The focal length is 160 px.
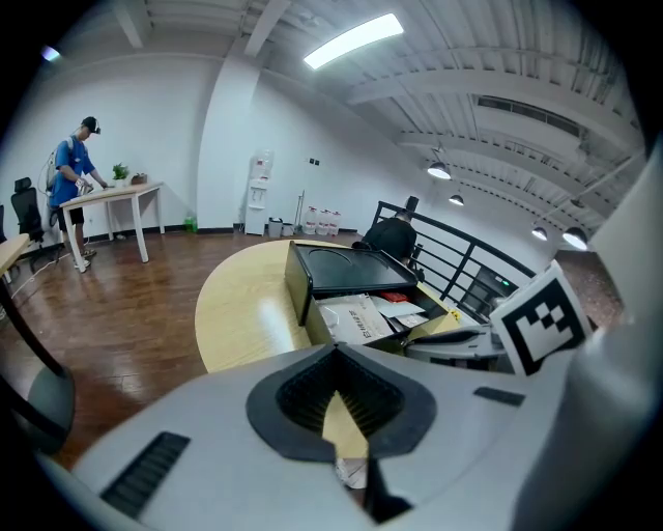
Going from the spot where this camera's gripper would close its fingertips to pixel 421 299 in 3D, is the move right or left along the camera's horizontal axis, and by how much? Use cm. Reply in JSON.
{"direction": "right", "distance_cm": 17.2}

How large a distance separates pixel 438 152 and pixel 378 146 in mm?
1917

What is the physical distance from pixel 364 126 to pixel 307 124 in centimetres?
132.5

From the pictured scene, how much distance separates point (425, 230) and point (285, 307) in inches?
214.31

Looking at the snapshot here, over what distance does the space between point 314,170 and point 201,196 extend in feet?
6.336

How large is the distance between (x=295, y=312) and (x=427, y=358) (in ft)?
0.641

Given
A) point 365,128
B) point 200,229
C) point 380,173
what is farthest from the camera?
point 380,173

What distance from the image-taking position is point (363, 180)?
333.4 cm

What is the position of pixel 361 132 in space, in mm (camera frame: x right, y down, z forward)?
(561, -2826, 2652)

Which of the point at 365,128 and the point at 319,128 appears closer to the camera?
the point at 319,128

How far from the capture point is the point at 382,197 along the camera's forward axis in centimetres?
390.5

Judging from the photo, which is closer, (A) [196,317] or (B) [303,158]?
(A) [196,317]

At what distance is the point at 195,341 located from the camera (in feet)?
2.316

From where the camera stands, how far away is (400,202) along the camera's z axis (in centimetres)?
445.3

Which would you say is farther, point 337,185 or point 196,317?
point 337,185

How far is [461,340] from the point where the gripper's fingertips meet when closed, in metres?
0.158

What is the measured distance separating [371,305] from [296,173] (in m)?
2.900

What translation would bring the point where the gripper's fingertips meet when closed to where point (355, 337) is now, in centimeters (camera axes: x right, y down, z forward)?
(1.8, 3.1, 6.7)

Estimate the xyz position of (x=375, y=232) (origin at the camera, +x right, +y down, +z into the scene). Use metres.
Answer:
(0.372, -0.311, 1.366)

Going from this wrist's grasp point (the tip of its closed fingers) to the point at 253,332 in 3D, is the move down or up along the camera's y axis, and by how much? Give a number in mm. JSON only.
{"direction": "down", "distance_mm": 36}

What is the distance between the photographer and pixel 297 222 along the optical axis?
9.742ft

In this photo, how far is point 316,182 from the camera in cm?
277.0

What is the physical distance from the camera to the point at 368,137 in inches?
110.30

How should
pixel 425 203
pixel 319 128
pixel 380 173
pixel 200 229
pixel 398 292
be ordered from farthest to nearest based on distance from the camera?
pixel 425 203
pixel 380 173
pixel 319 128
pixel 200 229
pixel 398 292

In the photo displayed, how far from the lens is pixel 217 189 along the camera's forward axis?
1.765 metres

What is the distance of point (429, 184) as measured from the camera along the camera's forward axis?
495.2 cm

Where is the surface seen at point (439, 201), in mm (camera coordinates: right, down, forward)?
(3944, -2457, 4961)
